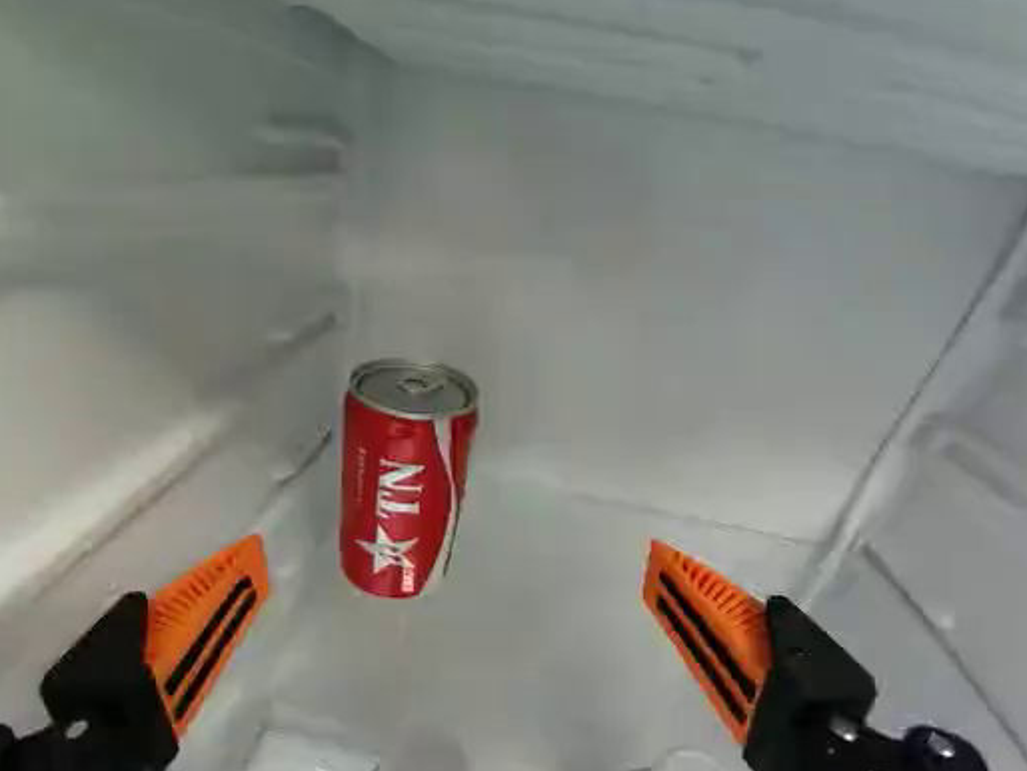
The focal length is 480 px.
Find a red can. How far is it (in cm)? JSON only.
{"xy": [410, 412], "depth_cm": 18.2}
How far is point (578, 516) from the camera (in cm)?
35.8
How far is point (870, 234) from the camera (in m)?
0.255
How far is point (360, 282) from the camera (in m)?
0.308
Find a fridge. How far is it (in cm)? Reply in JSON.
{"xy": [730, 208], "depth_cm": 26.0}
